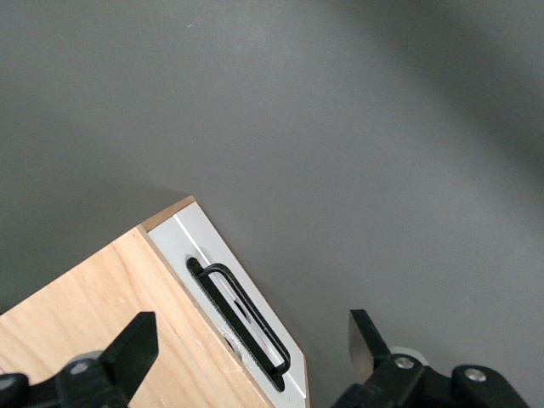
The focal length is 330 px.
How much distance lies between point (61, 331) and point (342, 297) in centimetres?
41.3

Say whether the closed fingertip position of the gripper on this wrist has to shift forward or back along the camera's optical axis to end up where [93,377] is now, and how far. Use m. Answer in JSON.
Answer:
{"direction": "back", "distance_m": 0.065}

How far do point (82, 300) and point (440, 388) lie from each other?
0.35 meters

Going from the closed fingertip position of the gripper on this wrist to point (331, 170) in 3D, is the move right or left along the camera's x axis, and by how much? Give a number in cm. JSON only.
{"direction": "right", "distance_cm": 10.2}

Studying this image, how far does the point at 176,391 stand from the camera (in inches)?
14.10

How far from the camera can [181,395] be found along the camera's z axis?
358 mm

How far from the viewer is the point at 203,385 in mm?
354

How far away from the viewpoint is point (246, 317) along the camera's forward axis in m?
0.41

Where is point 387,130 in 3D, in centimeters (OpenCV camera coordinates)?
(17.4, -11.9, 50.8)

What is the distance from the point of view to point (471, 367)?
10.2 centimetres

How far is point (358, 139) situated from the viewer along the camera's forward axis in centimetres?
51.3

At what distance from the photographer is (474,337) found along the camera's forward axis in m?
0.58

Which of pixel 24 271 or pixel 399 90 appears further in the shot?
pixel 24 271

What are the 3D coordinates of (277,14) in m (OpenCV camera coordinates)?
(0.004, -0.283, 0.478)

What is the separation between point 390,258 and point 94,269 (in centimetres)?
43.9

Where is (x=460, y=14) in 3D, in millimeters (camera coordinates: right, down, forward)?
(268, -280, 472)

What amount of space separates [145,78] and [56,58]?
14.1cm

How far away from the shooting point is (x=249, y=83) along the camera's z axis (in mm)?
500

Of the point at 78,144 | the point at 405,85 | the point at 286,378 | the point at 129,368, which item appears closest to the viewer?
the point at 129,368

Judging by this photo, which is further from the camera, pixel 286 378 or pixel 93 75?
pixel 93 75

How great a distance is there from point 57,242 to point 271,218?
0.38 m

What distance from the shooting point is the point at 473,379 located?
95 millimetres

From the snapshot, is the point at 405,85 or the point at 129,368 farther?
the point at 405,85

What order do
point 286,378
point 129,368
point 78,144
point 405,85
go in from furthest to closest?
point 78,144 > point 405,85 > point 286,378 > point 129,368

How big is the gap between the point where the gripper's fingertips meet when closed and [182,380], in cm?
24.6

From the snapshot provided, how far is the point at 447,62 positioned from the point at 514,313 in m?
0.44

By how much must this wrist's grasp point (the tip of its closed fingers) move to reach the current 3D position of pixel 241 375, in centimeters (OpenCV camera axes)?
(-2.5, 11.7, 18.7)
